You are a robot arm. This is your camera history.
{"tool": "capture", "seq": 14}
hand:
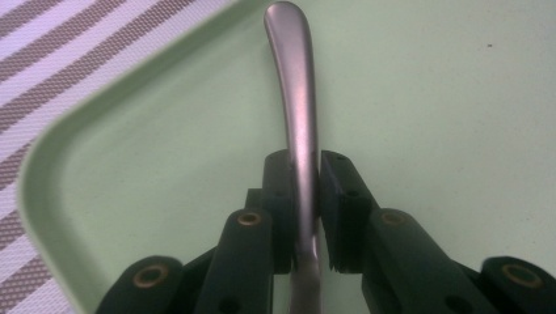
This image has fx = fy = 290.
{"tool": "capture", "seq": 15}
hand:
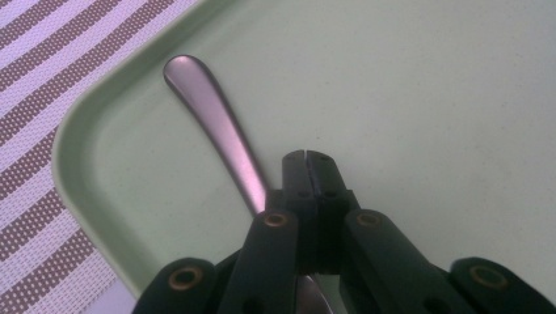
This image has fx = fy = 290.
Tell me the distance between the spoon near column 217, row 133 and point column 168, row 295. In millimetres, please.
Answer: 77 mm
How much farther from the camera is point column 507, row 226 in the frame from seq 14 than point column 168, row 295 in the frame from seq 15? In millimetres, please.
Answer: 74 mm
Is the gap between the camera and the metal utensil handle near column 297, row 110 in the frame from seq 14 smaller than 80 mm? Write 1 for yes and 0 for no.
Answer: 0
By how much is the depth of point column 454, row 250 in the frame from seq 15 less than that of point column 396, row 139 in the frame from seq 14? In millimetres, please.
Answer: 24 mm
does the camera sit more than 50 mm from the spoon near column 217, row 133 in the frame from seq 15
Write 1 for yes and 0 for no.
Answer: 1
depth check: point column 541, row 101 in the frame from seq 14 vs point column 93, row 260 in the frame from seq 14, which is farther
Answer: point column 541, row 101 in the frame from seq 14
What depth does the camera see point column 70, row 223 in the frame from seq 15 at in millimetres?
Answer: 117 mm
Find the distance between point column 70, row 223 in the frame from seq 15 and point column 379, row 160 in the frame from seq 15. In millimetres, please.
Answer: 131 mm
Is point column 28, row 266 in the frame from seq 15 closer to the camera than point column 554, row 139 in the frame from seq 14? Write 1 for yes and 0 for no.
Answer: 1
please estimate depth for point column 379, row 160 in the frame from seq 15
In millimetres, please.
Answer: 117 mm
